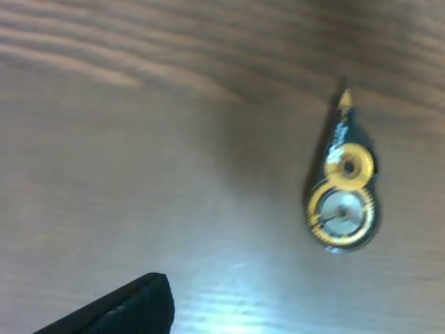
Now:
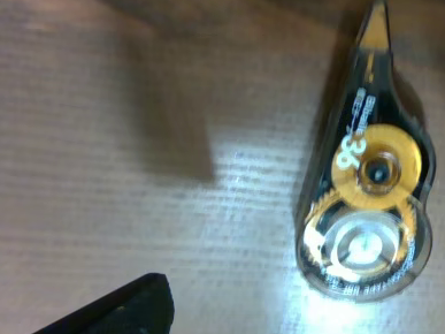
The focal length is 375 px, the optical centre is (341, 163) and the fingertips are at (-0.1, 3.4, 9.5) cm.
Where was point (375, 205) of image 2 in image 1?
[348, 186]
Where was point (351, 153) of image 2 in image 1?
[335, 156]
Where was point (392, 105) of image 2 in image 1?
[356, 134]
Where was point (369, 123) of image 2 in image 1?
[344, 141]
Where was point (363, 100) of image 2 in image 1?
[340, 129]
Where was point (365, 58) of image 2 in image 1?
[341, 110]
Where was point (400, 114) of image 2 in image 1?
[361, 139]
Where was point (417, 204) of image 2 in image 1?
[372, 187]
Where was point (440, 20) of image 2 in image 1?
[377, 100]
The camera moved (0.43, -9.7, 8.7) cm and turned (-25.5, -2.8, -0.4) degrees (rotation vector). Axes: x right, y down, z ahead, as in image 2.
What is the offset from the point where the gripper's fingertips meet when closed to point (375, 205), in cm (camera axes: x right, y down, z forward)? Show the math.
In image 1: (348, 186)
Lens distortion: small
Corrected for the turn = (348, 186) rotated by (25.5, 2.8, 0.4) degrees = (368, 12)
Disparity in y = 12 − 205 = -193 px
Pixels from centre = 12 − 163 = -151 px
Depth = (focal length × move down − pixels from centre × move ahead) ÷ disparity = (375 × (-9.7) − (-151) × 8.7) ÷ (-193) = (-3637.5 − (-1313.7)) ÷ (-193) = -2323.8 ÷ (-193) = 12.0 cm
Right of the camera = (x − centre x) × depth ÷ focal length = (375 − 341) × 12.0 ÷ 375 = 1.1 cm
Down from the camera = (y − centre y) × depth ÷ focal length = (205 − 163) × 12.0 ÷ 375 = 1.3 cm
From the fingertips = (right, down, depth) − fingertips = (1.1, 1.3, 12.0) − (-0.1, 3.4, 9.5) = (1.2, -2.1, 2.5) cm
Would the fingertips close on that exact spot? no
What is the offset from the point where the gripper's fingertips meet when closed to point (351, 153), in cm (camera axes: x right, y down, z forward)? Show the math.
In image 1: (335, 156)
Lens distortion: small
Corrected for the turn = (335, 156) rotated by (25.5, 2.8, 0.4) degrees = (355, -25)
Disparity in y = -25 − 153 = -178 px
Pixels from centre = -25 − 163 = -188 px
Depth = (focal length × move down − pixels from centre × move ahead) ÷ disparity = (375 × (-9.7) − (-188) × 8.7) ÷ (-178) = (-3637.5 − (-1635.6)) ÷ (-178) = -2001.9 ÷ (-178) = 11.2 cm
Right of the camera = (x − centre x) × depth ÷ focal length = (351 − 341) × 11.2 ÷ 375 = 0.3 cm
Down from the camera = (y − centre y) × depth ÷ focal length = (153 − 163) × 11.2 ÷ 375 = -0.3 cm
From the fingertips = (right, down, depth) − fingertips = (0.3, -0.3, 11.2) − (-0.1, 3.4, 9.5) = (0.4, -3.7, 1.7) cm
Would the fingertips close on that exact spot? no
